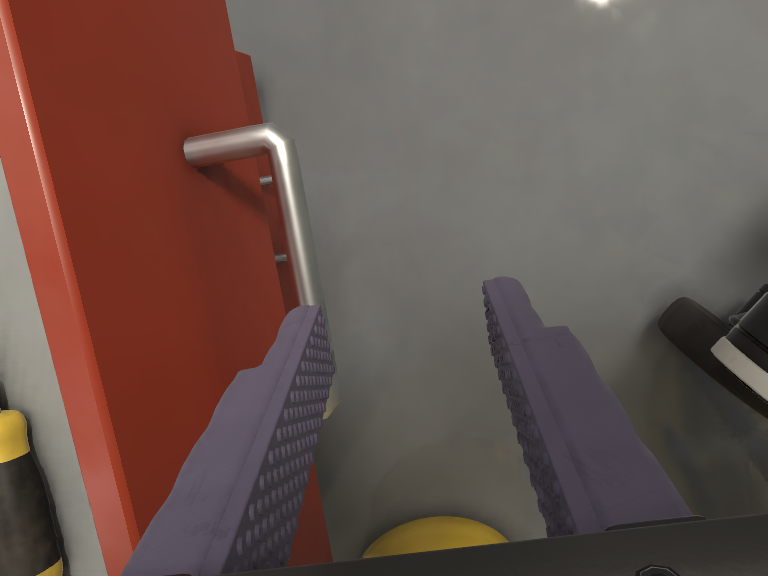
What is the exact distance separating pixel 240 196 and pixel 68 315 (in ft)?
0.405

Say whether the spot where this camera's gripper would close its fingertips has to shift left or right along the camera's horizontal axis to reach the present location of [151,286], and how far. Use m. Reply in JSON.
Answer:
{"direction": "left", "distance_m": 0.087}

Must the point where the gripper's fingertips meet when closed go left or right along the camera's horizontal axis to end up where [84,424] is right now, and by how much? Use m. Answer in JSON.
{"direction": "left", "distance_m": 0.097}

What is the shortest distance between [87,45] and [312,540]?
0.814 ft

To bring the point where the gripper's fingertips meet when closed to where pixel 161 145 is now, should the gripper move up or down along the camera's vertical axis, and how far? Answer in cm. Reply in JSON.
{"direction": "up", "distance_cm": 6.5}

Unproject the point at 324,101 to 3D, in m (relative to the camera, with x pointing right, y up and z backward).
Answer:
(-0.093, 0.292, -1.018)

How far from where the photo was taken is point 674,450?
3.311 ft

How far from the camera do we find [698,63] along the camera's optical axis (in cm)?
89.6

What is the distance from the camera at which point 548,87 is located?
944mm

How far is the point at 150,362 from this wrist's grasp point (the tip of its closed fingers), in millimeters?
87

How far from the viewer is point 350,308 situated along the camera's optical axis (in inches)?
42.43

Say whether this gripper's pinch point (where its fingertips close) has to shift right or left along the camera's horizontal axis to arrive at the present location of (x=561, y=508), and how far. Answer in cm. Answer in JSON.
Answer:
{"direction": "right", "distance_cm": 2.0}

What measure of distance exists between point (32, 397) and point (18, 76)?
0.782 ft

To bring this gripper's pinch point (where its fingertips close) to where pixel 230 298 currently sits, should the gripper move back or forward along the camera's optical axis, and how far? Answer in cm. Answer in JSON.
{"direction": "forward", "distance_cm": 6.9}

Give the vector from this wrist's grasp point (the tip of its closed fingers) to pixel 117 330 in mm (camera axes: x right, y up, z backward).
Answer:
(-90, -1, 5)

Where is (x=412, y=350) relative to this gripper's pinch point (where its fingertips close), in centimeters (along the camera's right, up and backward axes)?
(4.0, -9.1, -86.1)

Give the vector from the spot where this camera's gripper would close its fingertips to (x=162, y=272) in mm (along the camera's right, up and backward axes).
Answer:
(-86, 18, -22)

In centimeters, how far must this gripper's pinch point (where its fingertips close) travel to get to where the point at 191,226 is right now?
10.1

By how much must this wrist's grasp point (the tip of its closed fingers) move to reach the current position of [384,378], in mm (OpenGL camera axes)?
(-6, -139, -882)

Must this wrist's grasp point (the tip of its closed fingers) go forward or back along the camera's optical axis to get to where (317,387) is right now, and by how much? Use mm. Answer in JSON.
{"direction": "back", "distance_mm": 26}
